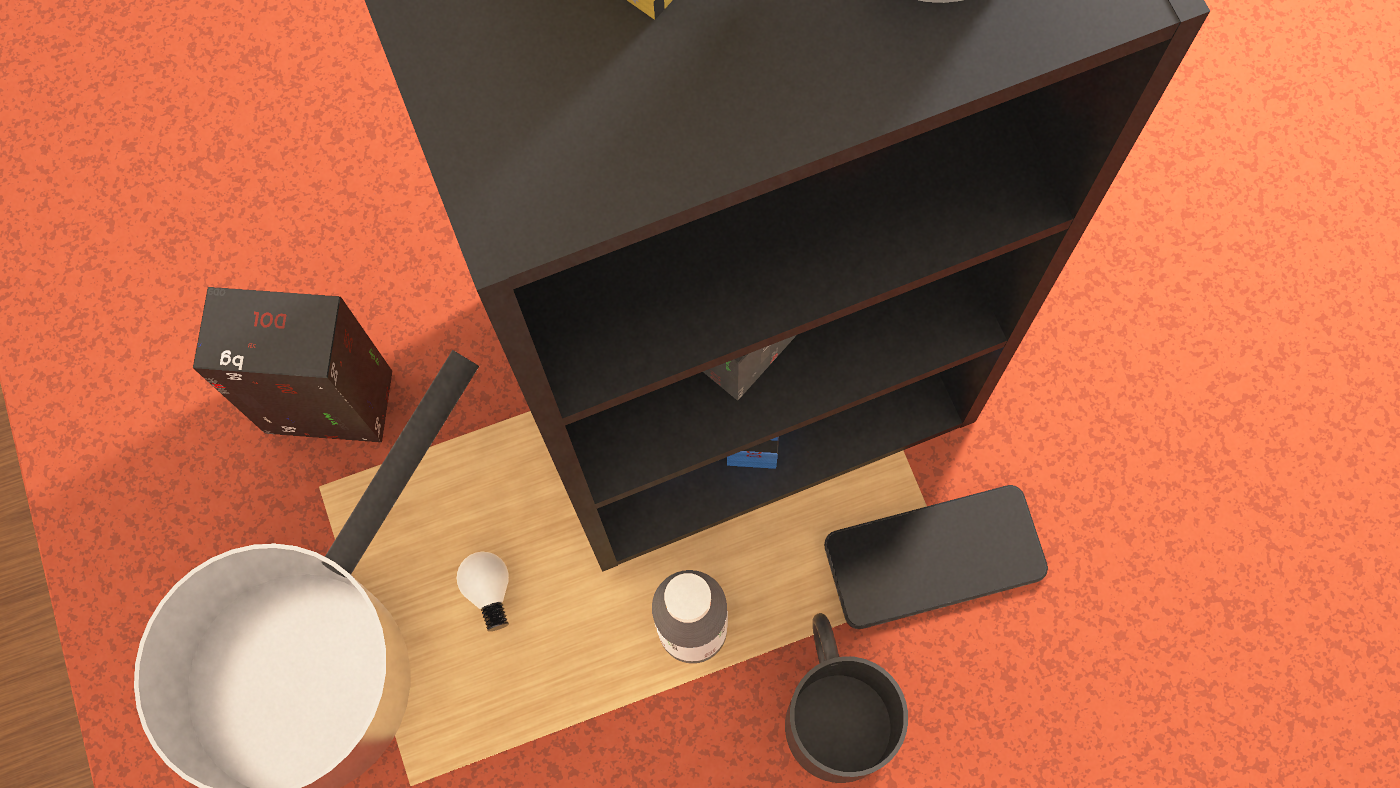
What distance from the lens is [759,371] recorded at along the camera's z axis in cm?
95.8

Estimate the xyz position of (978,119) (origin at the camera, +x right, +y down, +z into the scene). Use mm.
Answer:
(145, -143, 804)

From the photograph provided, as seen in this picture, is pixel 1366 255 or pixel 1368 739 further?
pixel 1366 255

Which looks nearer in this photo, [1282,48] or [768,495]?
[768,495]

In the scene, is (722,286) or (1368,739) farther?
(1368,739)

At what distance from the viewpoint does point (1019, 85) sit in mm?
597

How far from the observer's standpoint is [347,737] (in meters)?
1.110

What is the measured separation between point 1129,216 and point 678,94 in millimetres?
717

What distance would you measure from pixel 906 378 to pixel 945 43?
1.281 feet

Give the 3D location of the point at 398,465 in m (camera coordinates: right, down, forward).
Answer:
(-0.207, 0.049, 1.059)

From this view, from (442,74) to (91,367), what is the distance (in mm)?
715

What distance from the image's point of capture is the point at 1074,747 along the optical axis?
3.625 feet

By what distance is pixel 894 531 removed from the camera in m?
1.142

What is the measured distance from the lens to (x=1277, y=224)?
1.217 m

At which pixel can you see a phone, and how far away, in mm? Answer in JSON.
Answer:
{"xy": [935, 556], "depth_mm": 1136}

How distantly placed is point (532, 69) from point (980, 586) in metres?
0.652

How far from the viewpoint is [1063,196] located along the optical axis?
2.587 ft

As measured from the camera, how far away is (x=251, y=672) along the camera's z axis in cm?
112.5

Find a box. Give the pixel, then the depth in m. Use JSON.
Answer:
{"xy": [294, 363], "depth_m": 1.021}
